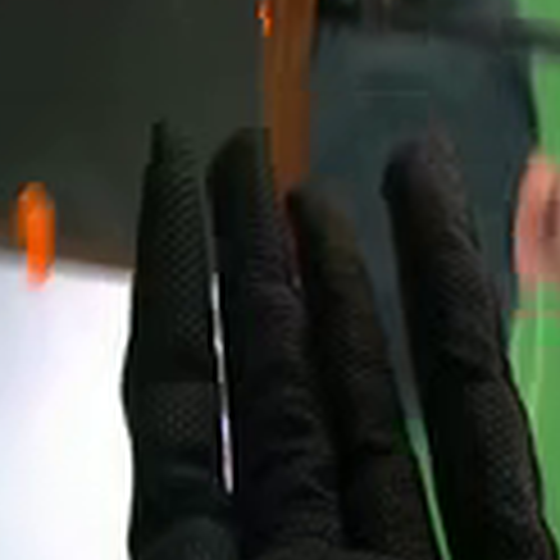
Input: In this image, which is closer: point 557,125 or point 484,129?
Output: Point 484,129.
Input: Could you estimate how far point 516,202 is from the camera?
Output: Approximately 0.86 m.
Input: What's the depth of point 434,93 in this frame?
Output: Approximately 0.86 m.
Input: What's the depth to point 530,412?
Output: Approximately 1.30 m.
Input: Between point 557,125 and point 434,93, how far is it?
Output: Approximately 0.63 m.
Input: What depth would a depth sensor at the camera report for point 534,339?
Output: Approximately 1.32 m.
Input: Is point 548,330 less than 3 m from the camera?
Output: Yes.
